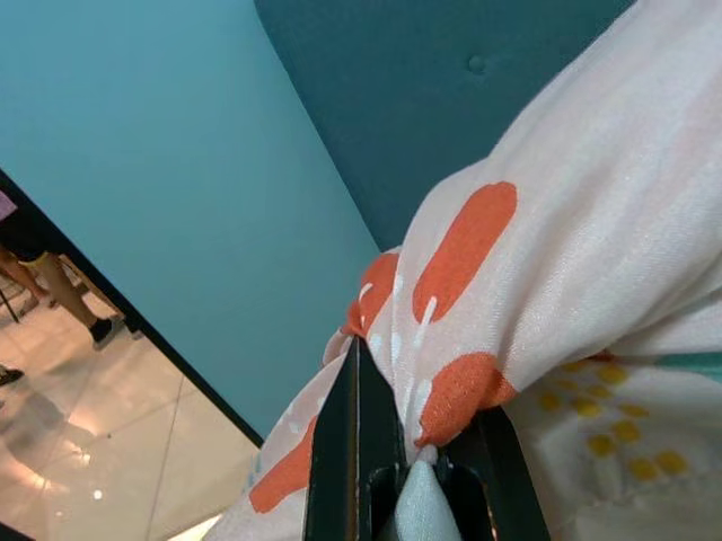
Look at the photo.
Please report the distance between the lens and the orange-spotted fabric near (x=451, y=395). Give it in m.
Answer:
Roughly 0.069 m from the viewpoint.
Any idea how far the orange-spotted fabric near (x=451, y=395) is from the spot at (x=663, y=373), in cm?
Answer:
Approximately 5.1 cm.
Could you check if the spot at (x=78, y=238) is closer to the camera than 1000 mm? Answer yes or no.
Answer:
Yes.
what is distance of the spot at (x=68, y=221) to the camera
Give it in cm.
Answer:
Depth: 69.2 cm.
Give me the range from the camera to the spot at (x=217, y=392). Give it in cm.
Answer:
Close to 91.0 cm.
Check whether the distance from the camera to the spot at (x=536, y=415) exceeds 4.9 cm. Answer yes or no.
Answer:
Yes.
